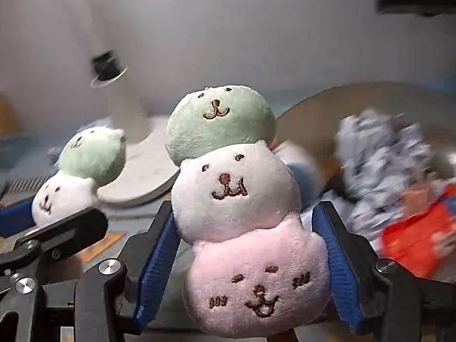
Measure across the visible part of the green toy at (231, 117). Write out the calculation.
True span ≈ 5.1 cm
Opposite edges: (166, 133), (271, 108)
Apparent span = √((271 - 166)² + (133 - 108)²) = 108 px
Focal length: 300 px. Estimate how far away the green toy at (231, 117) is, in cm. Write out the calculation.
Depth = focal length × true span / apparent span = 300 × 5.1 / 108 = 14.2 cm
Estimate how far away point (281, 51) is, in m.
0.41
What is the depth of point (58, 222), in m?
0.12
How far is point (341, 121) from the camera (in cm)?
32.8
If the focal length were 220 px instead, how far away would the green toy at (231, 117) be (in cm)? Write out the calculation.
Depth = focal length × true span / apparent span = 220 × 5.1 / 108 = 10.4 cm
